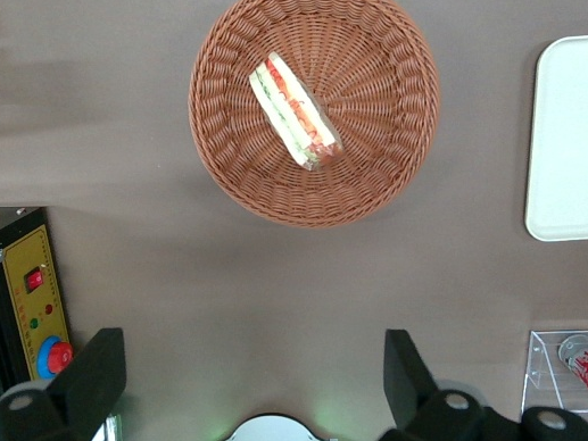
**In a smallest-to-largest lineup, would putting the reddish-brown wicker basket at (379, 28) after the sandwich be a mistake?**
no

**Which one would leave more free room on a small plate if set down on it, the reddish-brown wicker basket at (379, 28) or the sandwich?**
the sandwich

